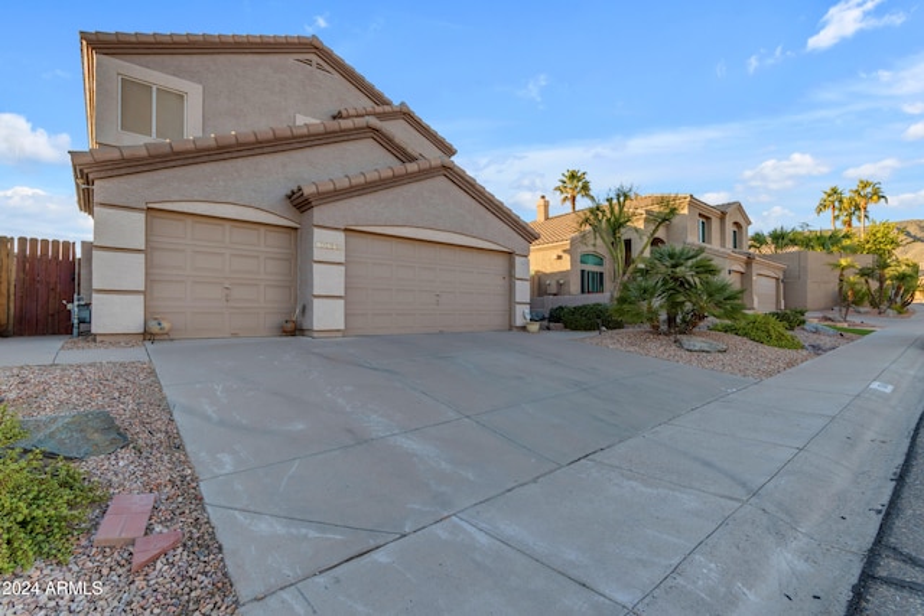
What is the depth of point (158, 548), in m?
2.81
